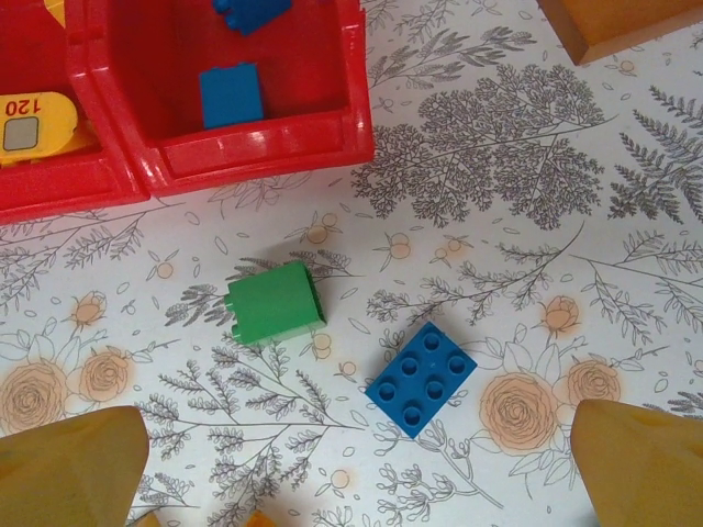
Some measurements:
If the camera pans right, does the dark blue lego @ (245, 15) leave the frame later or earlier than whatever is at the centre right now?
earlier
Which word, right or left, makes 'the dark blue lego @ (245, 15) is not to the ___ of the gripper' false from the camera's view?
left
If the items were listed from top to bottom as they appear in the image, would the green lego @ (275, 304) come before the dark blue lego @ (245, 15)?
no
Calling sorted(objects, key=lambda o: o.y) on pixel coordinates with y pointing down, which is first, the green lego @ (275, 304) or the dark blue lego @ (245, 15)?
the dark blue lego
